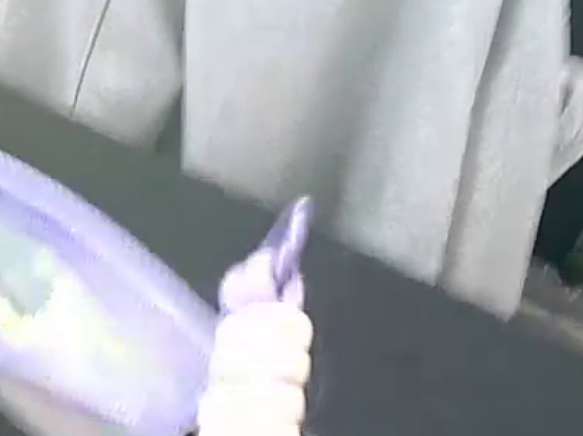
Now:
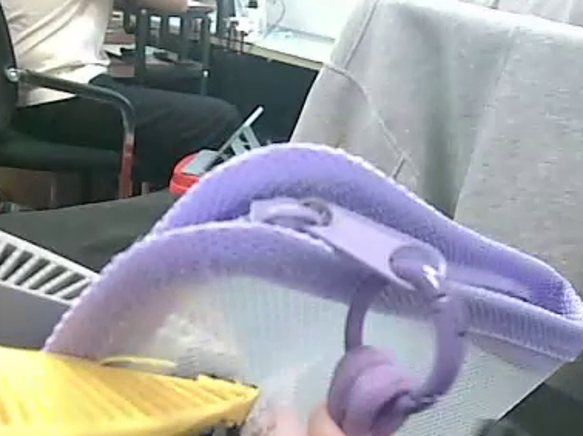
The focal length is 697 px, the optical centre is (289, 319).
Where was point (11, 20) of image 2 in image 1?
out of view
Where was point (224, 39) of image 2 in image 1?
out of view
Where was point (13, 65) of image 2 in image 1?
out of view
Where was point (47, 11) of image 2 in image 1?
out of view
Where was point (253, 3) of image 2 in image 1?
out of view
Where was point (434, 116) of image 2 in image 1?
out of view
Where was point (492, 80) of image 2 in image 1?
out of view
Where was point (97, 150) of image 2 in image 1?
out of view
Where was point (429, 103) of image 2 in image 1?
out of view
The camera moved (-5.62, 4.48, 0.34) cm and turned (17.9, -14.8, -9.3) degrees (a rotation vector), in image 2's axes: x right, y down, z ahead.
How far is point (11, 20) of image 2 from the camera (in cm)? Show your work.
Match in image 1: out of view, so can't triangulate
Depth ≈ 153.7 cm
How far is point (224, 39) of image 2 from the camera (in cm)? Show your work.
Match in image 1: out of view, so can't triangulate
Depth ≈ 231.3 cm
